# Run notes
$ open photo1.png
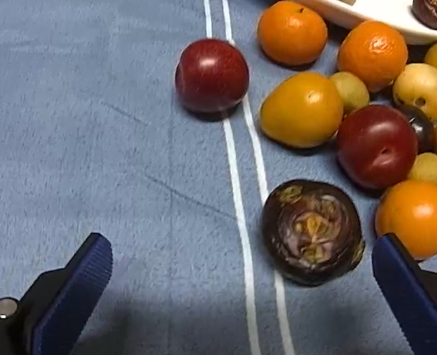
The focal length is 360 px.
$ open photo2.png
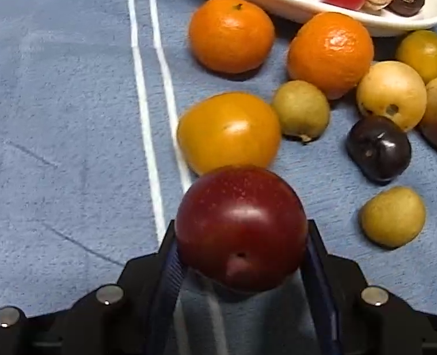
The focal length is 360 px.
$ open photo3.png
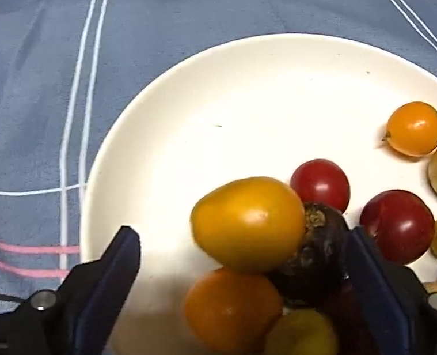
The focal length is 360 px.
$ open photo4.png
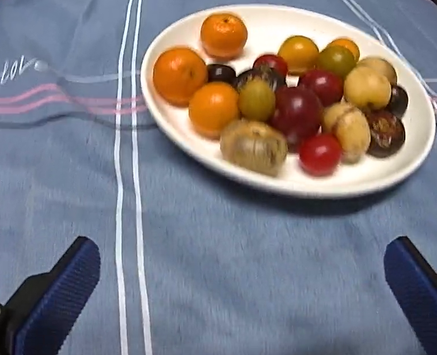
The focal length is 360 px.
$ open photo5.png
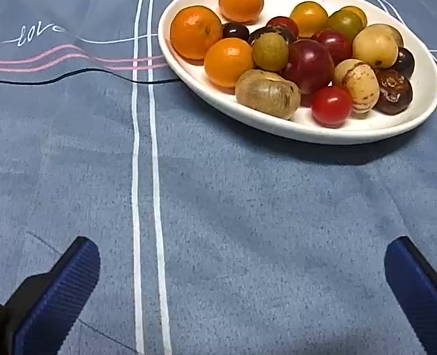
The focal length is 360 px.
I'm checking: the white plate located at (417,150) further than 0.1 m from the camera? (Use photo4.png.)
yes
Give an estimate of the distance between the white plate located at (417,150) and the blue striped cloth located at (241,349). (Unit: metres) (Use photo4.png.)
0.191 m
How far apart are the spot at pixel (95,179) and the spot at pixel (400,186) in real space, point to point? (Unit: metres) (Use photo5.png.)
0.204 m
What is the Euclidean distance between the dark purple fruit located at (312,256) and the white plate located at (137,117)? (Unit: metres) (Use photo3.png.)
0.113 m
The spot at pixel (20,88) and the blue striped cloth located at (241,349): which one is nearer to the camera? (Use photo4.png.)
the blue striped cloth located at (241,349)
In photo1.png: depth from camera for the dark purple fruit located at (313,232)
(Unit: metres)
0.135 m
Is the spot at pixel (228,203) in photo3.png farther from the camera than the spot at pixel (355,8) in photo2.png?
no
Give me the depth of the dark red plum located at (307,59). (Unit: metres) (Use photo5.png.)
0.230 m
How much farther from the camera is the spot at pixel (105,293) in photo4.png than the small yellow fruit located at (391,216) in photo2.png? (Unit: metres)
0.060 m
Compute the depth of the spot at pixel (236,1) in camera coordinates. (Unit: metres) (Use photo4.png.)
0.436 m
